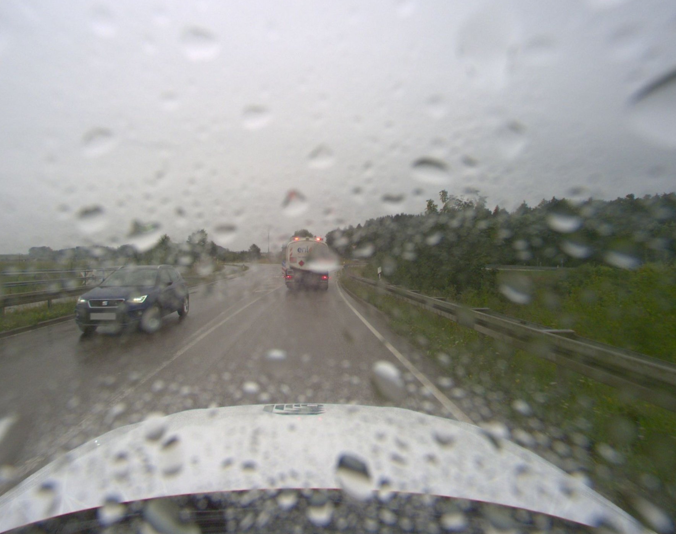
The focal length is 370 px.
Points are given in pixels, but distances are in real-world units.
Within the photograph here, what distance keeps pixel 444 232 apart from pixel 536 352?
14.4 meters

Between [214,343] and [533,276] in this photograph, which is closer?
[214,343]

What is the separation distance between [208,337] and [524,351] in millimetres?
5429

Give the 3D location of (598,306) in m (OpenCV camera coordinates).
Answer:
(5.38, 0.81, 8.65)

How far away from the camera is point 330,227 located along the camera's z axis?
20680 millimetres

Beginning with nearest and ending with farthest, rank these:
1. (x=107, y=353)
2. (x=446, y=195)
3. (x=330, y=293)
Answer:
(x=107, y=353)
(x=446, y=195)
(x=330, y=293)

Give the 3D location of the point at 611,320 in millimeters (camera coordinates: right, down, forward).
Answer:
(4503, 882, 6912)

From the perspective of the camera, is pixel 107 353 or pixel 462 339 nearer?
pixel 462 339

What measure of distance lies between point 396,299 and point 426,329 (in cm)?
368

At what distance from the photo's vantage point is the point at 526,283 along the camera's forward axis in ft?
230

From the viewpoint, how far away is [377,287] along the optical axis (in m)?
14.3

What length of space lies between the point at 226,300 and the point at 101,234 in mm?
5417

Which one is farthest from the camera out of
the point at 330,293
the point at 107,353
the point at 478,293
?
the point at 330,293

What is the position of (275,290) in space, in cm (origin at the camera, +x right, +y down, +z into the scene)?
(-360, 130, 2039)

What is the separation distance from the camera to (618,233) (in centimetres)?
8455

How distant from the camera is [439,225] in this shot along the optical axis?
17.8 m

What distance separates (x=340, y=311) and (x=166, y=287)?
1271cm

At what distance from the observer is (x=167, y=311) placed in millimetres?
8865

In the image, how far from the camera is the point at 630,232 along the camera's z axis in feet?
278

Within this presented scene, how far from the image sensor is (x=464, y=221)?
18564 mm

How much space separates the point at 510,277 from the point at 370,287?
203 feet

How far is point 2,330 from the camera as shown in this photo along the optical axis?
7638 mm

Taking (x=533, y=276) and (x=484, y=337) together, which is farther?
(x=533, y=276)
